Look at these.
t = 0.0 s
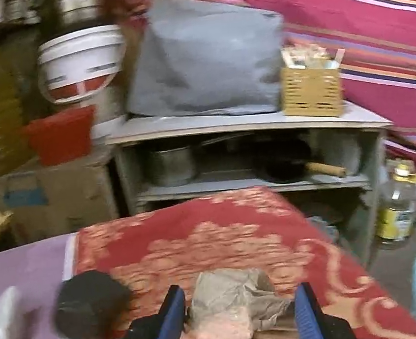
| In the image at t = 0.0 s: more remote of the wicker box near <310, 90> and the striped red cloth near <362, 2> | striped red cloth |
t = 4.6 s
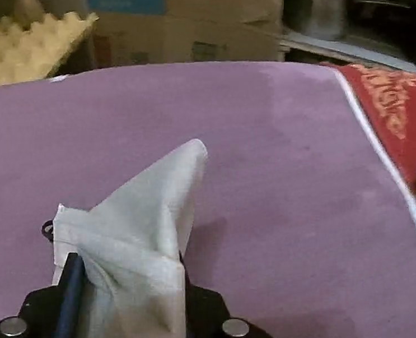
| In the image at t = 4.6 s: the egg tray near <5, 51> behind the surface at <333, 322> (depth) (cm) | 29.9 |
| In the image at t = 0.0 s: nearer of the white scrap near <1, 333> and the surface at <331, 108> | white scrap near <1, 333> |
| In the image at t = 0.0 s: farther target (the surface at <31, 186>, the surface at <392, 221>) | surface at <392, 221> |
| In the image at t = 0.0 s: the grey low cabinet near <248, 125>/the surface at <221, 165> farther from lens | surface at <221, 165> |
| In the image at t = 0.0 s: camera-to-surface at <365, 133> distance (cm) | 78.7 |
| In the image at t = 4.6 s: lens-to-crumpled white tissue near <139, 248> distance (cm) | 9.3 |
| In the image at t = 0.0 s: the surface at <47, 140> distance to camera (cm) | 74.5 |
